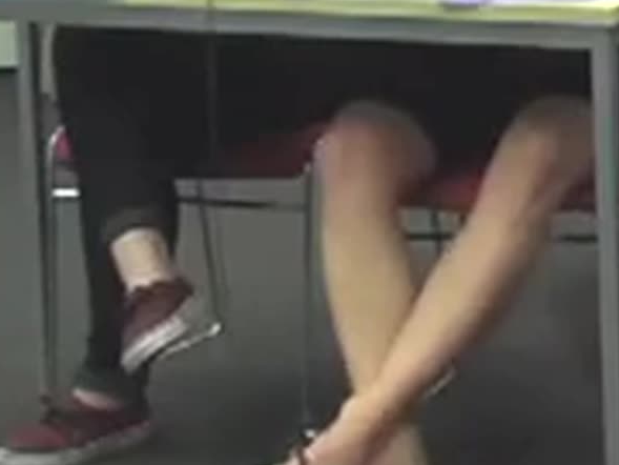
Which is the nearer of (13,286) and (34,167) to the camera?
(34,167)

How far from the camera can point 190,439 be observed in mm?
3385

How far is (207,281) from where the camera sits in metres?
4.07

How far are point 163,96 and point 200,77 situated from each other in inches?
2.1

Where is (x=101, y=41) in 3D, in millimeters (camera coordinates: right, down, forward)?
(-264, -242, 3173)

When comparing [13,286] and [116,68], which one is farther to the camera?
[13,286]

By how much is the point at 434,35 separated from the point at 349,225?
32cm

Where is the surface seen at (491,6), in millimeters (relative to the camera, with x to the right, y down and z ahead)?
(197, -245, 2698)

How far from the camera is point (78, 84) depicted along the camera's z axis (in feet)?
10.4

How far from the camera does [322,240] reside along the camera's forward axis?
3019mm

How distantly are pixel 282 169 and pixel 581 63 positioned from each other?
0.44 m

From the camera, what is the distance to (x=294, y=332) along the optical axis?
3.87 meters

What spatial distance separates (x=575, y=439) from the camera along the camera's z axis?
332 centimetres

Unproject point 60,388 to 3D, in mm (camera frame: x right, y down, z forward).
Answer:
(-352, 221, 3545)

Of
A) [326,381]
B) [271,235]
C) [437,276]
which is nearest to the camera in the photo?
[437,276]

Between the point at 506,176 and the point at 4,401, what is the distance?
96 centimetres

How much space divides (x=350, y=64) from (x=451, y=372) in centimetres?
41

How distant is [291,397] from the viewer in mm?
3550

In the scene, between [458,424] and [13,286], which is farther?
[13,286]

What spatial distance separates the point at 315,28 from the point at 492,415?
2.71 feet

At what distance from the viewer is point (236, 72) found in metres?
3.19

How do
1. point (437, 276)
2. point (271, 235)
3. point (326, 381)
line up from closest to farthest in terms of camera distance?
point (437, 276), point (326, 381), point (271, 235)

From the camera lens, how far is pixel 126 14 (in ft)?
9.48
